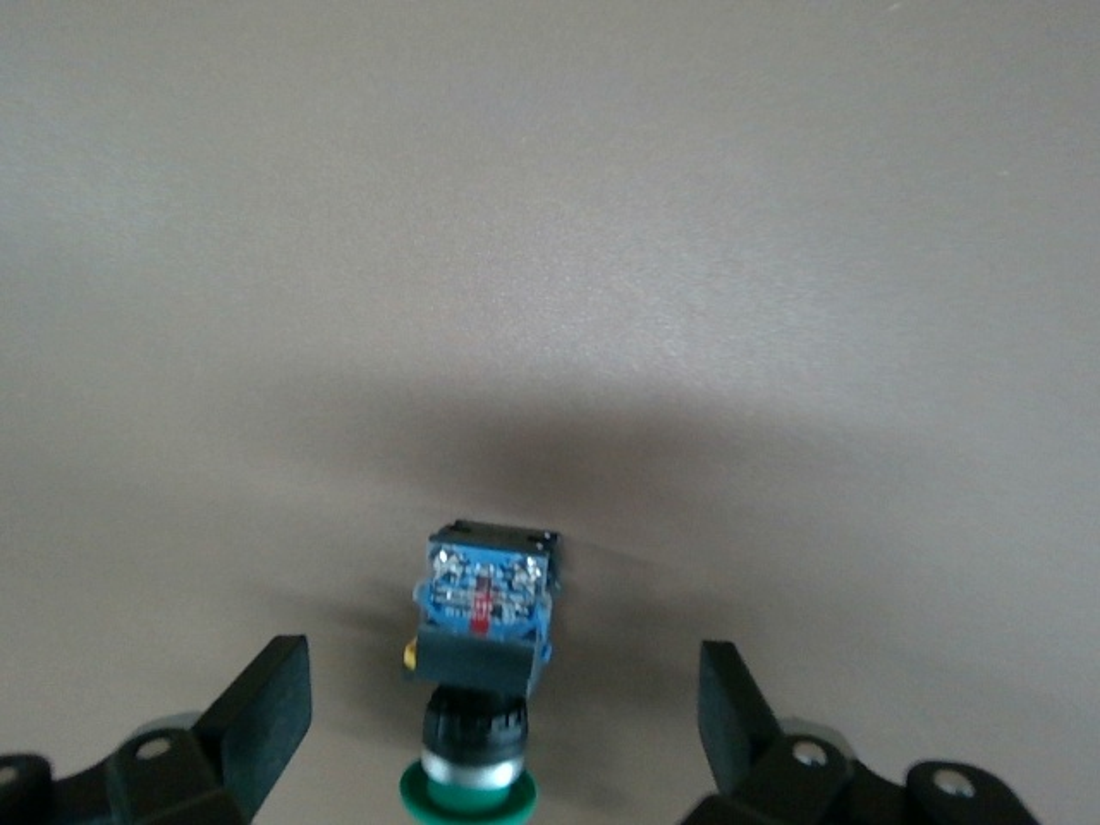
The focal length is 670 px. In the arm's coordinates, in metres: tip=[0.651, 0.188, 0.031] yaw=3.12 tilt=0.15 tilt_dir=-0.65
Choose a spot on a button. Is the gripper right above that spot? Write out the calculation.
Button: at (485, 593)
Spot straight below the gripper: (515, 646)
Offset right in the picture ≈ -0.008 m
Offset up in the picture ≈ 0.013 m
Picture right, in the arm's axes = (cos(yaw), sin(yaw)) = (cos(3.12), sin(3.12)) = (-1.000, 0.022)
Picture up, in the arm's axes = (-sin(yaw), cos(yaw)) = (-0.022, -1.000)
Move = offset right · picture right + offset up · picture up = -0.008 · (-1.000, 0.022) + 0.013 · (-0.022, -1.000) = (0.008, -0.013) m
Target = tip + move = (0.651, 0.188) + (0.008, -0.013) = (0.659, 0.175) m
Distance to move = √(0.008² + (-0.013)²) = 0.015 m
Lined up (within 0.02 m)? 0.015 < 0.02, so yes
